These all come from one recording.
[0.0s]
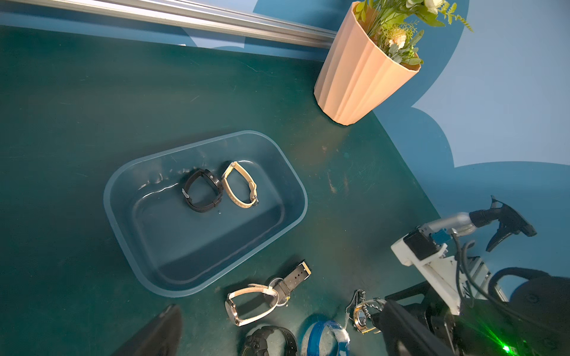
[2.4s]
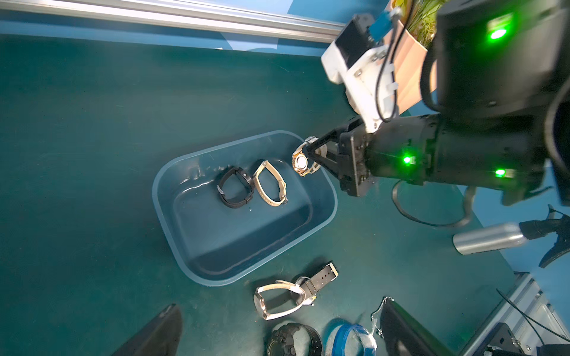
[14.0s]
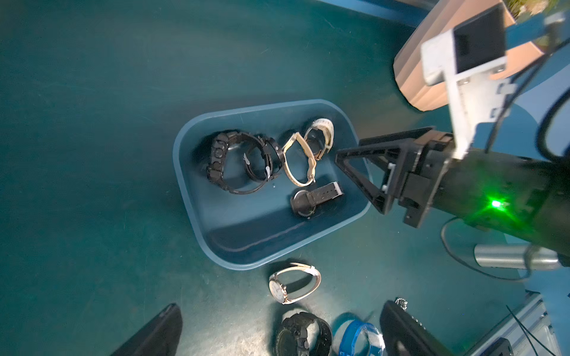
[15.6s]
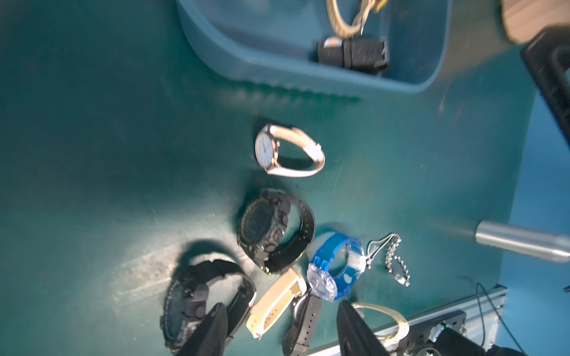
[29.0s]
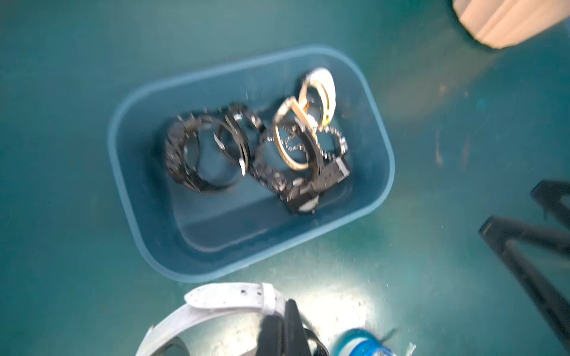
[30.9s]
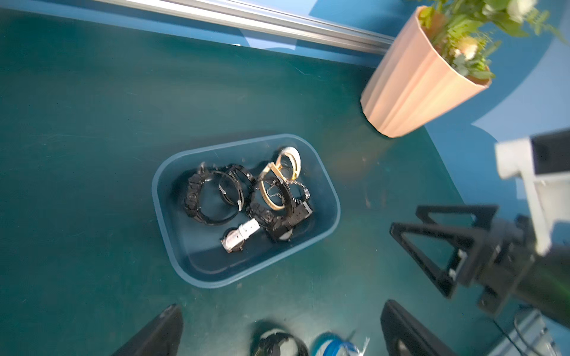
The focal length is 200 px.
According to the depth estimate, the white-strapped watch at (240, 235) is 0.25 metres from the camera.
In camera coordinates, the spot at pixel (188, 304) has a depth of 0.25 metres.
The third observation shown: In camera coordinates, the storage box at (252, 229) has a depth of 0.27 metres.
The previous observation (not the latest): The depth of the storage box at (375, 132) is 0.20 metres.
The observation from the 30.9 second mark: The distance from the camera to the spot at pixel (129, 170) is 0.27 metres.
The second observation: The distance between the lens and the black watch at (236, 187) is 0.32 metres.
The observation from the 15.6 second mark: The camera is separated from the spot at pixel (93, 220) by 0.15 metres.
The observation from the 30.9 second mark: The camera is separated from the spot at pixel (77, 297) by 0.22 metres.
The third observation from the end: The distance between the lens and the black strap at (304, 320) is 0.22 metres.
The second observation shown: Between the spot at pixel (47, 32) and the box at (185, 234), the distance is 0.37 metres.
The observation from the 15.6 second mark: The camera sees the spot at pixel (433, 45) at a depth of 0.19 metres.
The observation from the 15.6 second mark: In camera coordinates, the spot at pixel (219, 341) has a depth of 0.08 metres.
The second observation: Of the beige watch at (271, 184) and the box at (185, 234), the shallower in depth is the box.
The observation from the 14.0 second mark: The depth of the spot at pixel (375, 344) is 0.29 metres.
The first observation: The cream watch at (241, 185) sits 0.34 metres from the camera.
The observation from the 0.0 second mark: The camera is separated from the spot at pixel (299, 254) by 0.34 metres.
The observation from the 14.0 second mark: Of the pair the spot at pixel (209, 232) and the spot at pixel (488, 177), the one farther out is the spot at pixel (209, 232).
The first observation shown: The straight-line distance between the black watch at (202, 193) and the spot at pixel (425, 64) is 0.65 metres.
